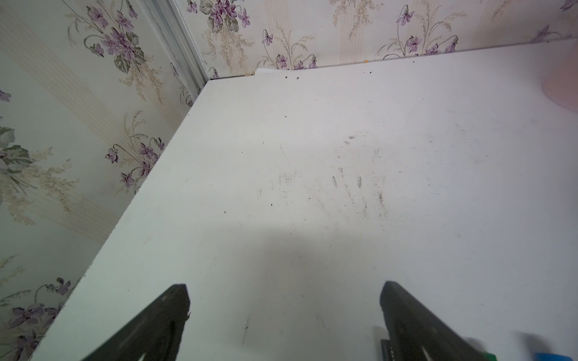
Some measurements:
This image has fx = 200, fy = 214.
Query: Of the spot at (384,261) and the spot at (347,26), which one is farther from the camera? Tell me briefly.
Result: The spot at (347,26) is further.
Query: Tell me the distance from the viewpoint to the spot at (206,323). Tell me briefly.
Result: Around 160 mm.
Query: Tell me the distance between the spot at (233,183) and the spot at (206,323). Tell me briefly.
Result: Straight line: 131 mm.
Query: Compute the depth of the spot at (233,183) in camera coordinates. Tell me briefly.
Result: 242 mm.
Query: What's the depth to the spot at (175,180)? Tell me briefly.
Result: It's roughly 265 mm from the lens.
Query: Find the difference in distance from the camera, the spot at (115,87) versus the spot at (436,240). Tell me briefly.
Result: 142 mm, approximately.
